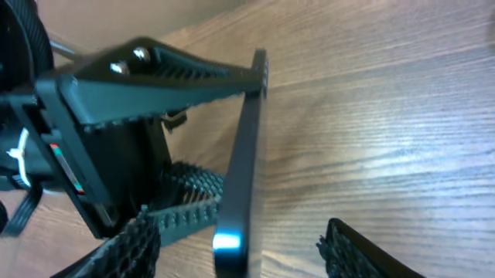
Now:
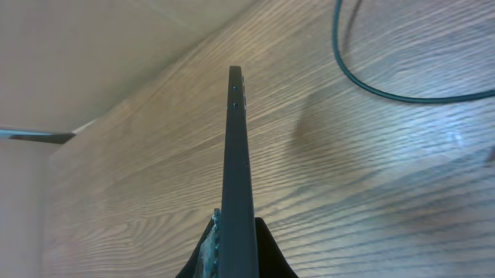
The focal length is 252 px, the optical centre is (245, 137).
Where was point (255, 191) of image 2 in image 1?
[338, 145]
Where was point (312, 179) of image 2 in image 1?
[418, 143]
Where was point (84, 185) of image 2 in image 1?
hidden
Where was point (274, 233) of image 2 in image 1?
[354, 191]
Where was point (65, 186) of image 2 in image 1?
hidden
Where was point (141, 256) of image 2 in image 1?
hidden
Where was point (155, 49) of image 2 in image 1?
out of view
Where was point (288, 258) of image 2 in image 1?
[366, 219]
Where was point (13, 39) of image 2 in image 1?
out of view
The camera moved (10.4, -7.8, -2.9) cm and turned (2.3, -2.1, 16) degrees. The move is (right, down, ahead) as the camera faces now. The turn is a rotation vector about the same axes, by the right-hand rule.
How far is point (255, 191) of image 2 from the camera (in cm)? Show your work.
Same point in image 1: (338, 145)
Lens distortion: small
With the camera's turn undone = (338, 145) rotated by (-2.3, 2.1, -16) degrees = (349, 128)
Parallax in x = 349 - 255 = 94 px
Pixels from centre = 349 - 245 = 104 px
Depth = (focal length * move right - pixels from centre * move ahead) / parallax = (252 * 10.4 - 104 * (-2.9)) / 94 = (2620.8 - (-301.6)) / 94 = 2922.4 / 94 = 31.1 cm
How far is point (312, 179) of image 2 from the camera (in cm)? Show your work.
Same point in image 1: (418, 143)
Lens distortion: small
With the camera's turn undone = (418, 143) rotated by (-2.3, 2.1, -16) degrees = (428, 103)
Parallax in x = 428 - 312 = 116 px
Pixels from centre = 428 - 245 = 183 px
Depth = (focal length * move right - pixels from centre * move ahead) / parallax = (252 * 10.4 - 183 * (-2.9)) / 116 = (2620.8 - (-530.7)) / 116 = 3151.5 / 116 = 27.2 cm
